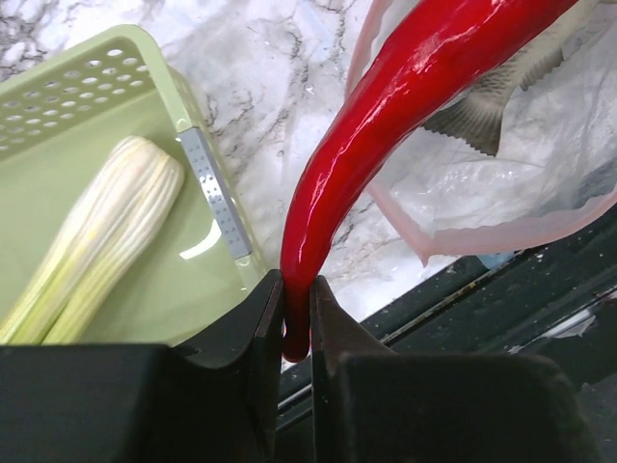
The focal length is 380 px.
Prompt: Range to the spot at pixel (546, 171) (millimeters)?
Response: Approx. 282 millimeters

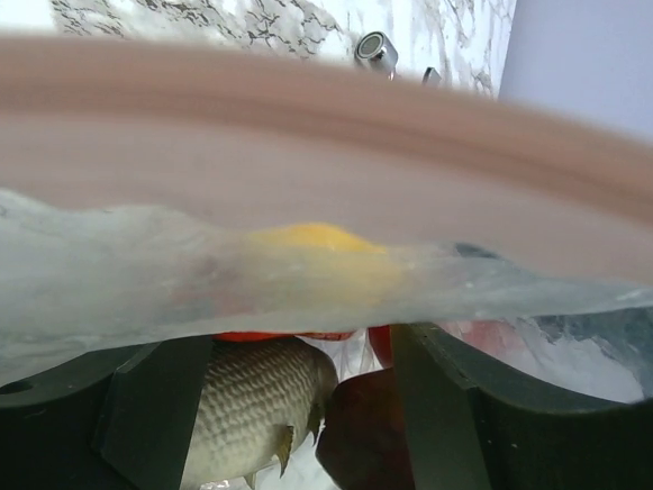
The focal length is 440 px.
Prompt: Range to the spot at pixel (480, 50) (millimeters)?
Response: Approx. 519 millimeters

